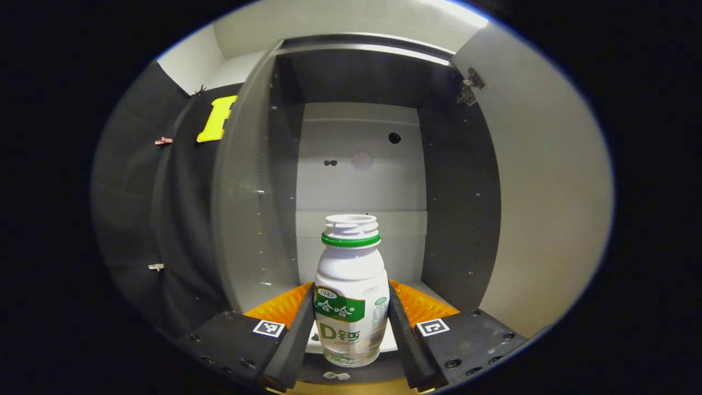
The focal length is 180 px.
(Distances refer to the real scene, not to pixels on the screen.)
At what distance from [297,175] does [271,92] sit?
0.259 m

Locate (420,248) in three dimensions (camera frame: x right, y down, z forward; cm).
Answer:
(20.1, 15.7, 44.8)

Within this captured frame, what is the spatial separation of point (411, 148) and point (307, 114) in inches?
13.00

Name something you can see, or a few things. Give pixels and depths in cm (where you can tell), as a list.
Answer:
- white bottle [351, 291]: 9.6 cm
- cabinet door [549, 192]
- open cabinet [357, 164]: 45.8 cm

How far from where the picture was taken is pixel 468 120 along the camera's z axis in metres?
0.246

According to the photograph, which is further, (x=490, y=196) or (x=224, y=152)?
(x=490, y=196)

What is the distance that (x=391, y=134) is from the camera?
0.475 meters

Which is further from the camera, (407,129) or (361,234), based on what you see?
(407,129)

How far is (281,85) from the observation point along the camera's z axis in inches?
9.72

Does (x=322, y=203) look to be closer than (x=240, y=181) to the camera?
No

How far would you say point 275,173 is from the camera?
292 mm

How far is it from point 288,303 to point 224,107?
1.002 metres

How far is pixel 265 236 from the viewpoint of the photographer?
24.6cm

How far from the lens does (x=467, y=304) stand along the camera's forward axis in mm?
217

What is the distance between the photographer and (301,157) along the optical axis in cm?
44.9

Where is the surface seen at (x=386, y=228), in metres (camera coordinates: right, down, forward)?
(0.096, 0.087, 0.443)

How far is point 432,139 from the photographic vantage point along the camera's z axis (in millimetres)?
409

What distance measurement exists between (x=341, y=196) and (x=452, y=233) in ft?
0.942
